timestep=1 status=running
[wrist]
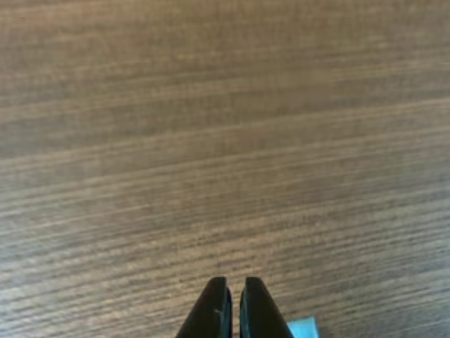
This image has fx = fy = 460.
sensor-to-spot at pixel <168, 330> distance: 161 millimetres
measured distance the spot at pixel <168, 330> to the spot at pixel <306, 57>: 121 millimetres
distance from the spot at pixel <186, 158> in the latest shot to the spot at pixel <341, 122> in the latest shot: 65 millimetres
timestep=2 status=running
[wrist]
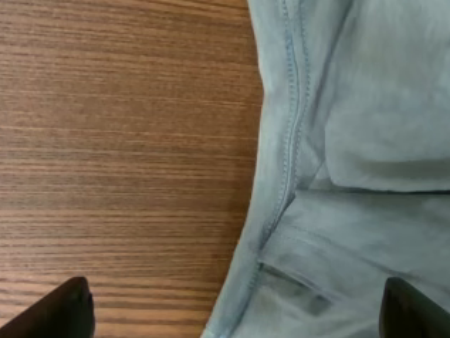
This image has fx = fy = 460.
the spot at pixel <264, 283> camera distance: 225 millimetres
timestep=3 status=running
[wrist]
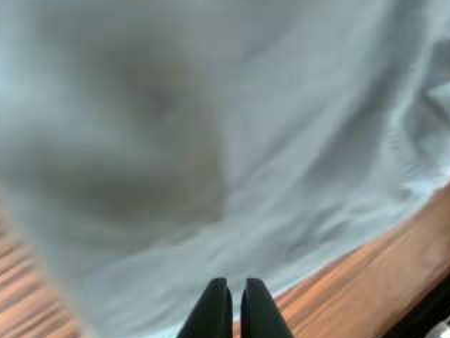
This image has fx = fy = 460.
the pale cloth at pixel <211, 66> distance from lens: 128 millimetres
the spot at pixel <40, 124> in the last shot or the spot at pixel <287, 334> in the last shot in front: The spot at pixel <287, 334> in the last shot
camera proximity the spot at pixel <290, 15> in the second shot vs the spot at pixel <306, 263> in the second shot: The spot at pixel <290, 15> in the second shot
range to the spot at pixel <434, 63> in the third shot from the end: 200 millimetres
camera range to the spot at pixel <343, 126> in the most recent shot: 168 millimetres
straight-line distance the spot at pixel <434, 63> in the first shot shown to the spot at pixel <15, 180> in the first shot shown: 180 millimetres
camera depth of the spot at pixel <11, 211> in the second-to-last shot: 195 millimetres
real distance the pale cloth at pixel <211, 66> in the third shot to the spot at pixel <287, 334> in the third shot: 79 millimetres
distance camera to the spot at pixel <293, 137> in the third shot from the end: 184 millimetres
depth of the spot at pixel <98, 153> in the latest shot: 122 millimetres
